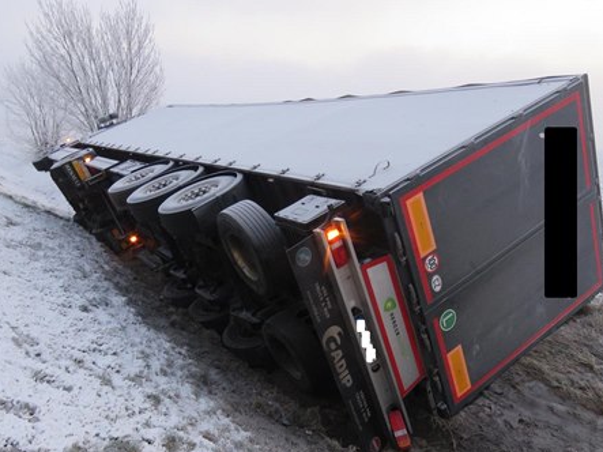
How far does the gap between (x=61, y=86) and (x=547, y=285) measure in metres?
17.3

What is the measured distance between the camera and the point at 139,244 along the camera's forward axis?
23.0 feet

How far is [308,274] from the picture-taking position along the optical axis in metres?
3.17

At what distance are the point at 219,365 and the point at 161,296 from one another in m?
1.61

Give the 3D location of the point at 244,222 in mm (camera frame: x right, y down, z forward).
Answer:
(-398, -23, 3611)

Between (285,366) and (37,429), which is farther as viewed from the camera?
(285,366)

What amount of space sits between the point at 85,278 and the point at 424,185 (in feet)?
15.4

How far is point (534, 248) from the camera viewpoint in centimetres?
374

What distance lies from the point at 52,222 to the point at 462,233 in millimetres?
7597

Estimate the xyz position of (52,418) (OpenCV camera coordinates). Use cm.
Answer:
(-151, 117, 315)

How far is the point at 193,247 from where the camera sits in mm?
4675

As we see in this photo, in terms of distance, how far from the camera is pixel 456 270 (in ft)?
10.9

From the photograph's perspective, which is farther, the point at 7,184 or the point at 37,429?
the point at 7,184

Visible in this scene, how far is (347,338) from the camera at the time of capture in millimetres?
3284

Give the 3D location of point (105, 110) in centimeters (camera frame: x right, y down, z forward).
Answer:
(-639, -375, 1699)

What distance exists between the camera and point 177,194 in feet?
14.9

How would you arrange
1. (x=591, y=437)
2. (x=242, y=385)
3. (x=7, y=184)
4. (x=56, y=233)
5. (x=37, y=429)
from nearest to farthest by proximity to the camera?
(x=37, y=429), (x=591, y=437), (x=242, y=385), (x=56, y=233), (x=7, y=184)

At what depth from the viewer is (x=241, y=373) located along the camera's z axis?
468 centimetres

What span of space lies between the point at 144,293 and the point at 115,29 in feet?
42.4

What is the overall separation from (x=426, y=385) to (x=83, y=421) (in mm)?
2184

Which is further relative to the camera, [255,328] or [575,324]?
[575,324]

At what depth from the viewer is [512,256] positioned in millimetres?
3592

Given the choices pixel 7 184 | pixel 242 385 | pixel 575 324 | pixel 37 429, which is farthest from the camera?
pixel 7 184
